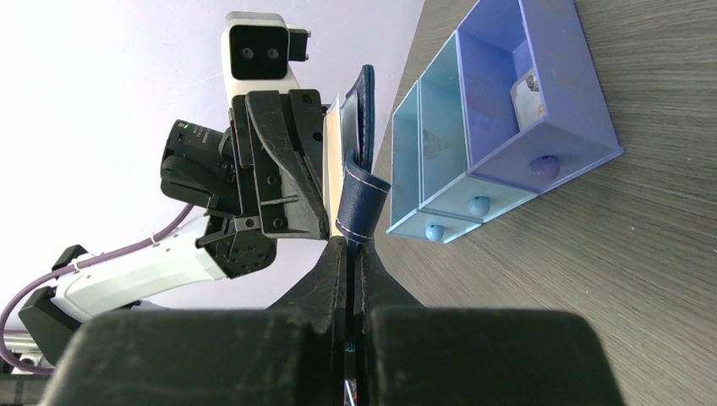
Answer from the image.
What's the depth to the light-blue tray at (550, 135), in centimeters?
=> 23.5
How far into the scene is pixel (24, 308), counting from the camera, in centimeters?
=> 36.5
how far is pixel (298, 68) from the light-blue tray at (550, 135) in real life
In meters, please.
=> 0.567
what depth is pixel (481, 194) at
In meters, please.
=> 0.317
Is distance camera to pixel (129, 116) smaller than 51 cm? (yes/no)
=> no
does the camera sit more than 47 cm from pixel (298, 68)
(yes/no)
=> yes
